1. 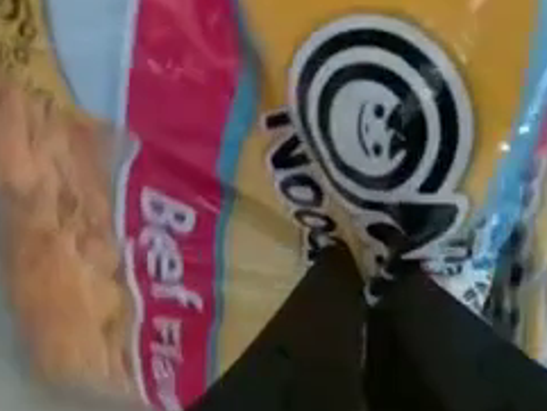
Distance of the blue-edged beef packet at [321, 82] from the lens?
Approximately 9.6cm
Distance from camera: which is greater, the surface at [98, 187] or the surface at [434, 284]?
The surface at [98, 187]
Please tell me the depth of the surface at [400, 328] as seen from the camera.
Approximately 7.9cm
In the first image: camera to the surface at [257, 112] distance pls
Approximately 10.2cm
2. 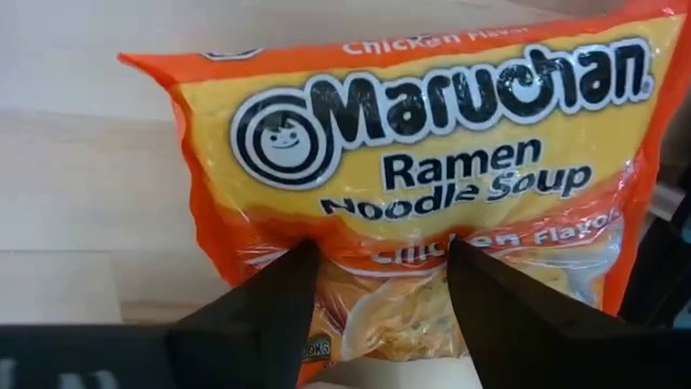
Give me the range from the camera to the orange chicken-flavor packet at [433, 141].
Approximately 7.7cm
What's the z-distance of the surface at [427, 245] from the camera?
Approximately 9.5cm
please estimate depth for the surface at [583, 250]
Approximately 10.3cm
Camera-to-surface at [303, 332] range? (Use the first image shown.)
Approximately 7.8cm
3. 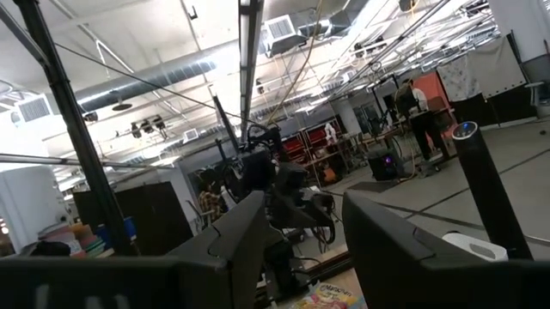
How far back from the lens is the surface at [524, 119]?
Approximately 459.1cm
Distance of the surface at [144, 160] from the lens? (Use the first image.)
Approximately 11.5cm
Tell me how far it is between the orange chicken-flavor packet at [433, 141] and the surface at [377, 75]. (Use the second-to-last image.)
Approximately 1.9cm
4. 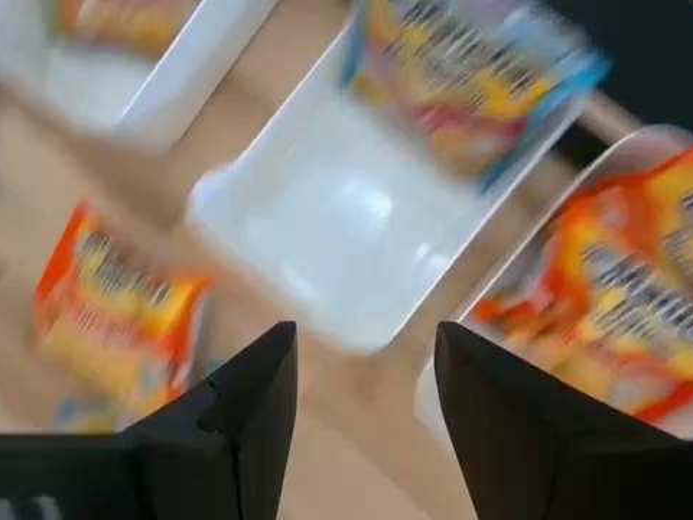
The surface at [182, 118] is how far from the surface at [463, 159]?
Approximately 19.6cm
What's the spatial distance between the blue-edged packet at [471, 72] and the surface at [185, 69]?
Approximately 17.4cm
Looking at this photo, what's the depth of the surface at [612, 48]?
Approximately 34.4cm
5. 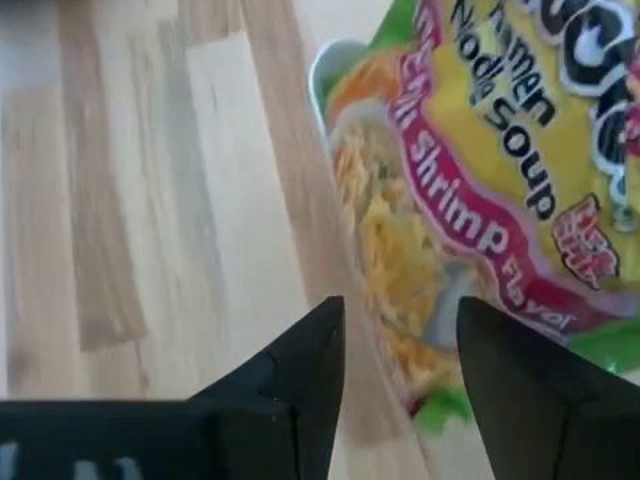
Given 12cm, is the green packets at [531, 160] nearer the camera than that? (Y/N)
Y
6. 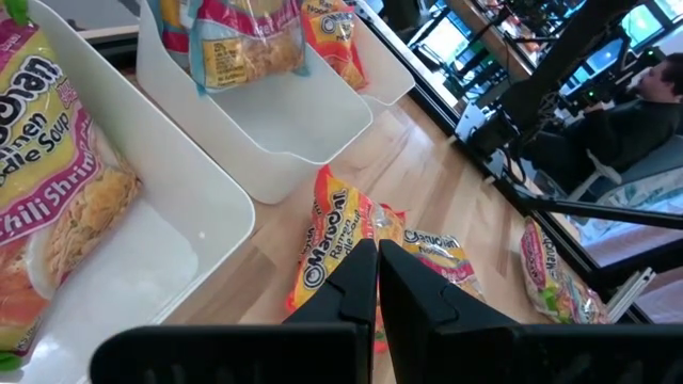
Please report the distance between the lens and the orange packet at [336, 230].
Approximately 29.7cm
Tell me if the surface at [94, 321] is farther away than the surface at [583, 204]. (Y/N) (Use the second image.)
Y
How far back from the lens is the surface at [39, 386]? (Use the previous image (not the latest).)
Approximately 25.4cm
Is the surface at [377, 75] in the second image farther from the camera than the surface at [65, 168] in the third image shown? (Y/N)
N
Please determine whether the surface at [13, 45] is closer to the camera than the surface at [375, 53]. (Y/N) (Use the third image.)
Y
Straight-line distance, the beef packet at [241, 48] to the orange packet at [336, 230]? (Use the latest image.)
Approximately 17.1cm
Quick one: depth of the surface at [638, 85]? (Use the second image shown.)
Approximately 7.9cm
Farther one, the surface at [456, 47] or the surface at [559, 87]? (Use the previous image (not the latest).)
The surface at [456, 47]
